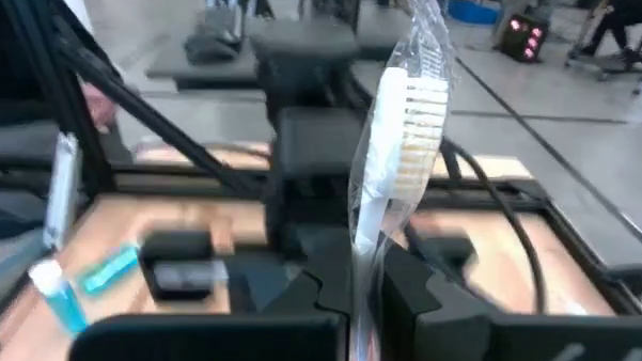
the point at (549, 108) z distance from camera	3.1 metres
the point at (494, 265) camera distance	0.5 metres
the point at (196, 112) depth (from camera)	2.6 metres
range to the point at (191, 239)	0.2 metres
